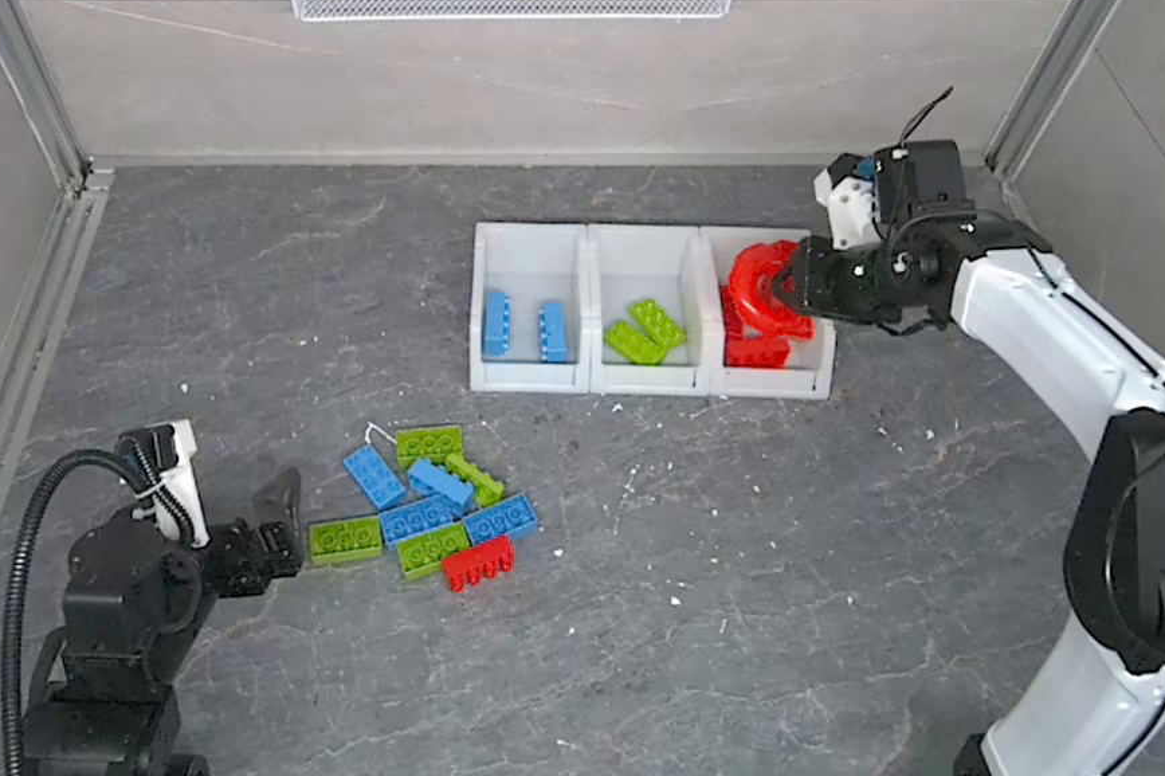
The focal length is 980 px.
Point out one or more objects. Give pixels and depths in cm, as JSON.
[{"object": "blue lego brick right low", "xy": [554, 333], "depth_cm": 103.1}, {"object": "blue lego brick right upright", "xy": [498, 306], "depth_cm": 105.1}]
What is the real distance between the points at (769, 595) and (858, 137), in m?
0.63
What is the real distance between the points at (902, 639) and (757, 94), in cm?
63.2
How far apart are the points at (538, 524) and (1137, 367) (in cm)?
52.6
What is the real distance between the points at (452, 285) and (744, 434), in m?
0.36
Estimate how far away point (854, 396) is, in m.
1.02
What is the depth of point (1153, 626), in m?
0.49
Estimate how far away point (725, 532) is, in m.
0.93
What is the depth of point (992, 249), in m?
0.67
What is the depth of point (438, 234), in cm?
116.2
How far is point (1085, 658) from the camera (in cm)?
55.7
